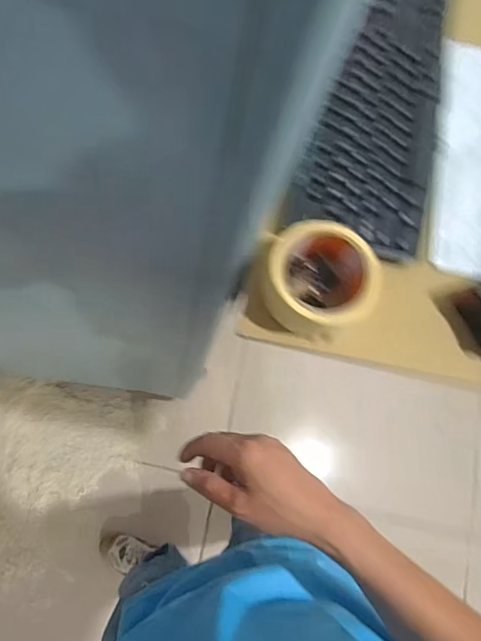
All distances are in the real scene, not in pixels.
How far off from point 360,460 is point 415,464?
174 mm

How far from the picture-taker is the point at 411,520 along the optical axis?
156.4 centimetres

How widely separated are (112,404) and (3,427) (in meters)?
0.33

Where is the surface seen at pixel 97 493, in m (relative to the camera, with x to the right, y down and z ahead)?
(-0.436, 0.524, 1.350)

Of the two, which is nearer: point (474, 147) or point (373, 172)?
point (373, 172)

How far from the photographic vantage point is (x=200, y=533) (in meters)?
1.36

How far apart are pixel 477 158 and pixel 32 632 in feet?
4.90

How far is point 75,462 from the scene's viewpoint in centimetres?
135.6

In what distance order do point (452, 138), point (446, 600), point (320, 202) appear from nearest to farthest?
point (446, 600) → point (320, 202) → point (452, 138)

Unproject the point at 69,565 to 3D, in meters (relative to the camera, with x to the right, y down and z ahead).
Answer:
(-0.499, 0.718, 1.281)

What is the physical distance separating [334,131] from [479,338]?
0.25 metres

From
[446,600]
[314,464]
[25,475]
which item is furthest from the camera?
[314,464]

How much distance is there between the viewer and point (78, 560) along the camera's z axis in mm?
1290

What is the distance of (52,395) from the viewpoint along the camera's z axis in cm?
137.6

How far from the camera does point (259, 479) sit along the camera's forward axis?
0.40m

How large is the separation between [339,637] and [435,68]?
22.29 inches

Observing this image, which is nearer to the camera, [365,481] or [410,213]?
[410,213]

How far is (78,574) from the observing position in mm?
1280

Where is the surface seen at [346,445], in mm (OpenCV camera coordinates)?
(370, 450, 1692)

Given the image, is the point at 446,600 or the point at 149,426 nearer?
the point at 446,600

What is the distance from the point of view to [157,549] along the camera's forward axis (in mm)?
1228

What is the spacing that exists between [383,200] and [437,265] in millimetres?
86

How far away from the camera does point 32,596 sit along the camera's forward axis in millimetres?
1238
